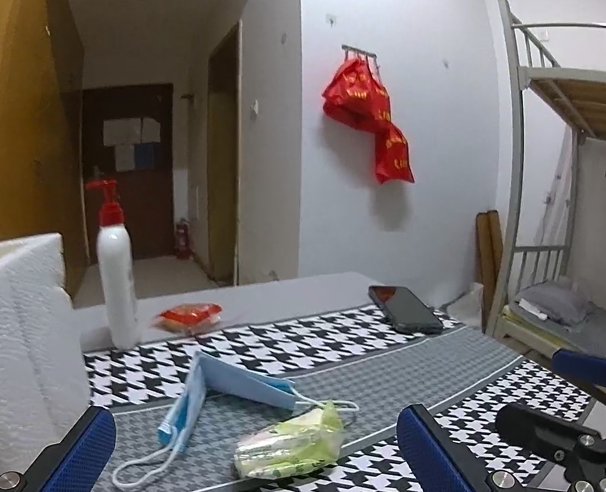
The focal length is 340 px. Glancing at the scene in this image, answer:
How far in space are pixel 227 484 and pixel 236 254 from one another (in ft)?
6.88

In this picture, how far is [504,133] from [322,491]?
2.60 m

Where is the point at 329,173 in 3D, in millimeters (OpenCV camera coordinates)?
(120, -324, 1485)

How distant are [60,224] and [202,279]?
1.37 meters

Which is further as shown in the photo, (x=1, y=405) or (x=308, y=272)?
(x=308, y=272)

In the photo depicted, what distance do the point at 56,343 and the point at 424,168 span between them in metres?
1.86

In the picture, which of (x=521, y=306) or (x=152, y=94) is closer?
(x=521, y=306)

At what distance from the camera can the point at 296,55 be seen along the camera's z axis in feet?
4.48

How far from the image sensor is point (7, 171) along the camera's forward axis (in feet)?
3.41

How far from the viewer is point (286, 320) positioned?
460 millimetres

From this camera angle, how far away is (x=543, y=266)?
5.193 feet

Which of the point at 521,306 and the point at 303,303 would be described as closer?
the point at 303,303

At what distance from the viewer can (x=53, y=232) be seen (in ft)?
6.04

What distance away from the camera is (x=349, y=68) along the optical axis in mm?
1369

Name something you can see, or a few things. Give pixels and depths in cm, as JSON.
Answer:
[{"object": "red packet", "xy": [189, 316], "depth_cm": 40.3}, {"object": "green tissue pack", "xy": [288, 448], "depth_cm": 19.5}, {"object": "blue face mask", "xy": [243, 381], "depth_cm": 26.7}, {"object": "white pump bottle", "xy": [118, 283], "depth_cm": 33.2}, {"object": "black phone", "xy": [403, 308], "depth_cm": 49.4}]

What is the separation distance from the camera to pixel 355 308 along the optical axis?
0.52 meters

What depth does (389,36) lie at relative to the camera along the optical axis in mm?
1503

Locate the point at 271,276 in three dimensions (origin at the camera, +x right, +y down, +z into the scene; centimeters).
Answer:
(-16.3, 16.2, 177.2)
